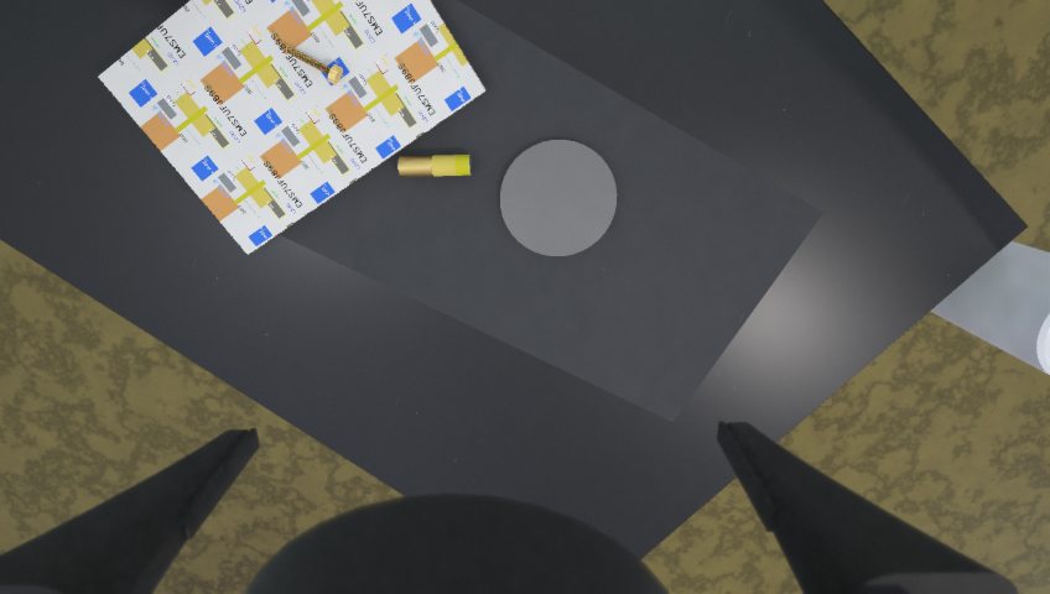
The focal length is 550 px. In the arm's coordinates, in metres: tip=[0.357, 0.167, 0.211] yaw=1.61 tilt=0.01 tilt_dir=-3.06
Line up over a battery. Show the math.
Battery: pixel (435, 166)
Spot straight below the gripper: (512, 203)
Gap right in the image ≈ -0.053 m
Gap up in the image ≈ 0.029 m
Image right, in the arm's axes = (cos(yaw), sin(yaw)) = (cos(1.61), sin(1.61)) = (-0.039, 0.999)
Image up, in the arm's axes = (-sin(yaw), cos(yaw)) = (-0.999, -0.039)
Move = gap right × image right + gap up × image up = -0.053 × (-0.039, 0.999) + 0.029 × (-0.999, -0.039) = (-0.027, -0.054) m
Target = tip + move = (0.357, 0.167) + (-0.027, -0.054) = (0.330, 0.113) m
Length of the move = √((-0.027)² + (-0.054)²) = 0.060 m
Lined up already (within 0.02 m)? 0.060 ≥ 0.02, so no
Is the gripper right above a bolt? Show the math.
Bolt: pixel (331, 72)
Spot straight below the gripper: (512, 203)
Gap right in the image ≈ -0.115 m
Gap up in the image ≈ 0.091 m
Image right, in the arm's axes = (cos(yaw), sin(yaw)) = (cos(1.61), sin(1.61)) = (-0.039, 0.999)
Image up, in the arm's axes = (-sin(yaw), cos(yaw)) = (-0.999, -0.039)
Move = gap right × image right + gap up × image up = -0.115 × (-0.039, 0.999) + 0.091 × (-0.999, -0.039) = (-0.086, -0.118) m
Target = tip + move = (0.357, 0.167) + (-0.086, -0.118) = (0.271, 0.049) m
Length of the move = √((-0.086)² + (-0.118)²) = 0.146 m
Lined up (within 0.02 m)? 0.146 ≥ 0.02, so no
